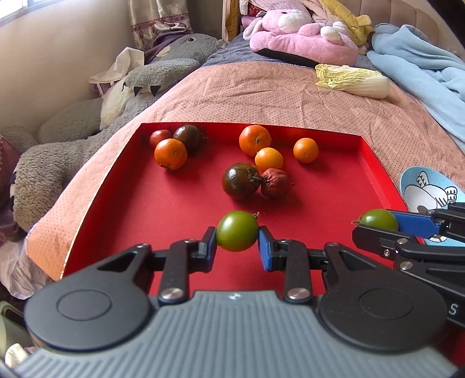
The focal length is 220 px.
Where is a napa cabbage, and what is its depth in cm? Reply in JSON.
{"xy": [352, 80], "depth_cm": 44.3}
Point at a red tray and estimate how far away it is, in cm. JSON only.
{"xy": [122, 185], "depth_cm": 22.7}
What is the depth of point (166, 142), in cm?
23.7
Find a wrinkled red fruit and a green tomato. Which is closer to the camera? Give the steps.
Wrinkled red fruit: at (275, 183), depth ≈ 21.5 cm
Green tomato: at (237, 234), depth ≈ 14.1 cm
Comparison: 14.1 < 21.5
Answer: green tomato
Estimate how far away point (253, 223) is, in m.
0.149
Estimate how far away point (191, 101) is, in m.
0.385
